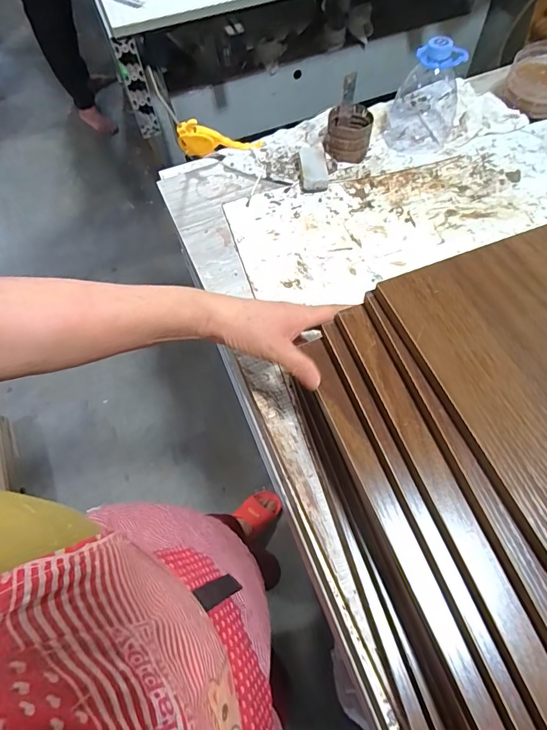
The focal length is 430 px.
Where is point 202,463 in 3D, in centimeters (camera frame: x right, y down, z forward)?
(-22.8, 31.8, 137.9)

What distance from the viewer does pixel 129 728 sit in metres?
0.165

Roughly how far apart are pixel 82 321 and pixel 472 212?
0.523 m

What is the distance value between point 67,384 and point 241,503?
77.2 cm

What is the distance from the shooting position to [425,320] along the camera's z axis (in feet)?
1.135

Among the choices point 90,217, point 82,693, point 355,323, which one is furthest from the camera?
point 90,217

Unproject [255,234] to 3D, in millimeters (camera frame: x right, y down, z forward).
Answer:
(-25, -179, 586)

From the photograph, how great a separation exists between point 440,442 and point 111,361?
4.618ft

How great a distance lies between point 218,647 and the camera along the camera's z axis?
0.302 m

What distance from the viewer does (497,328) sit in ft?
1.112

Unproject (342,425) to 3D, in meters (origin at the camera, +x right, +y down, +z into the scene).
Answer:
(0.059, 0.052, 0.365)

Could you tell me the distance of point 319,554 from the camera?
41.0 centimetres

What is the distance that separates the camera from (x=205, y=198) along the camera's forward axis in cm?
63.4

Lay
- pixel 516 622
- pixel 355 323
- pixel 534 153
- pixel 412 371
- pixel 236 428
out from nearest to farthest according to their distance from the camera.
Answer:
pixel 516 622 → pixel 412 371 → pixel 355 323 → pixel 534 153 → pixel 236 428

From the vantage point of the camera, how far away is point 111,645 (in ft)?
0.600

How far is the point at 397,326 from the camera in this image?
35.5cm

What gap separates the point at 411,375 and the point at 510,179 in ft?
1.467

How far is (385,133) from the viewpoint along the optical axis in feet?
2.190

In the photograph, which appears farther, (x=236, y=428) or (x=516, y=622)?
(x=236, y=428)

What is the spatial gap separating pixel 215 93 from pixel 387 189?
1.099 metres

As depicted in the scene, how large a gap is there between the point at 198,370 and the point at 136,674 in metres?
1.329

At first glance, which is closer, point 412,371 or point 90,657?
point 90,657
